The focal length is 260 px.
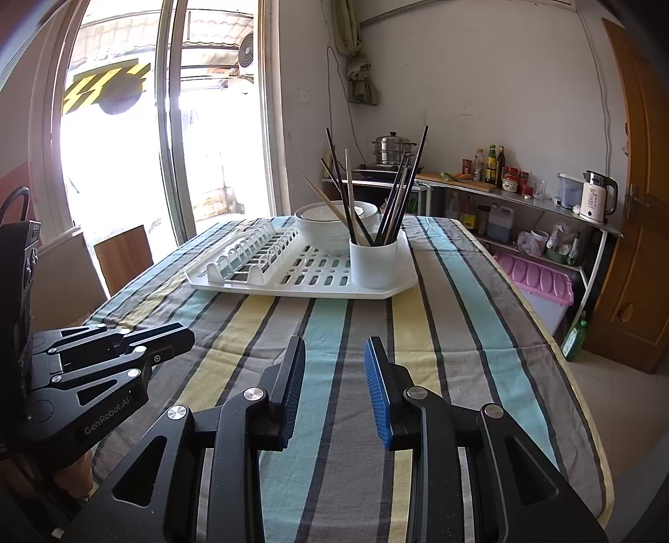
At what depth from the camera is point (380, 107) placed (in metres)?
1.625

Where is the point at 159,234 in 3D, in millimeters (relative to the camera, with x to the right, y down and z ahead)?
(-943, -252, 1167)

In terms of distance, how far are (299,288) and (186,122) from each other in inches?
115.06

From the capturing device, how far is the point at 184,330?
6.37 inches

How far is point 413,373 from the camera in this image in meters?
0.236

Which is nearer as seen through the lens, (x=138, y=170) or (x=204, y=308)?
(x=204, y=308)

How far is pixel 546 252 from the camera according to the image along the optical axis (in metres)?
1.130

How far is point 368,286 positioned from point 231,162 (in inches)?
113.19

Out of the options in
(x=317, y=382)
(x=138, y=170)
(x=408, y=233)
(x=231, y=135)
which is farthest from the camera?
(x=231, y=135)

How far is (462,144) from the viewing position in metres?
1.381

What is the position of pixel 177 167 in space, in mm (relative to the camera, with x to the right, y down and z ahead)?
(-802, -586, 1062)

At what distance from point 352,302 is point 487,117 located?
166.3 cm

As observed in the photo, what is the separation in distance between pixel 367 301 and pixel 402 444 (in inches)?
11.26

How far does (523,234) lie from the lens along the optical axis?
122.7 cm

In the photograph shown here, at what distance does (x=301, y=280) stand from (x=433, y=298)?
0.200 m

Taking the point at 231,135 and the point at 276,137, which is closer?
the point at 276,137

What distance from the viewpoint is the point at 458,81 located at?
46.27 inches

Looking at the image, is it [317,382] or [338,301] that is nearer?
[317,382]

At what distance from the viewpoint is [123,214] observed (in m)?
0.969

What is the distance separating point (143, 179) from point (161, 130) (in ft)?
0.901

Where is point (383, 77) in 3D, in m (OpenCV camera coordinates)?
(0.387, -1.547, 1.477)

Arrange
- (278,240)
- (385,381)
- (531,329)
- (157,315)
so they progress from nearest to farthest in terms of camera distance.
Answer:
(385,381) → (531,329) → (157,315) → (278,240)

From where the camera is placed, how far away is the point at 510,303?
1.042ft
